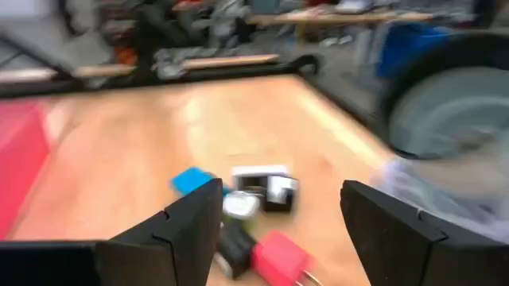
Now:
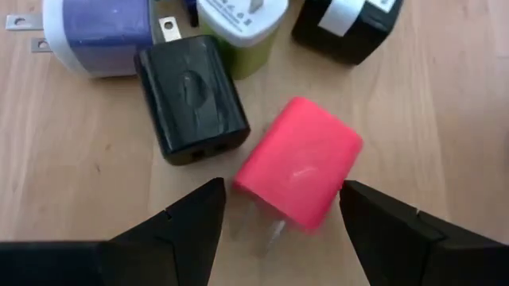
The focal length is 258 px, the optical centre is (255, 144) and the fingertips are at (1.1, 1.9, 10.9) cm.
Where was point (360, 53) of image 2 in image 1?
[290, 205]
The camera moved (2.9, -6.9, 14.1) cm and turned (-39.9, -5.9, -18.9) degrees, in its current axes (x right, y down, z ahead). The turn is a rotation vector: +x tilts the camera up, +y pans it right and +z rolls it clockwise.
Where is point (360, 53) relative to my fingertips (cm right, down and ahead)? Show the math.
In image 1: (290, 205)
Lens distortion: small
Corrected for the turn = (290, 205) rotated by (39.9, 5.9, 18.9) degrees = (330, 32)
Shift in x = 330 − 360 = -30 px
Pixels from centre = 330 − 255 = 75 px
Depth = (focal length × move right − pixels from centre × move ahead) / shift = (258 × 2.9 − 75 × 14.1) / (-30) = (748.2 − 1057.5) / (-30) = -309.3 / (-30) = 10.3 cm
Right of the camera = (x − centre x) × depth / focal length = (360 − 255) × 10.3 / 258 = 4.2 cm
Down from the camera = (y − centre y) × depth / focal length = (53 − 144) × 10.3 / 258 = -3.6 cm
From the fingertips = (right, down, depth) − fingertips = (4.2, -3.6, 10.3) − (1.1, 1.9, 10.9) = (3.1, -5.5, -0.6) cm
If I closed now, would that point be between the fingertips? no
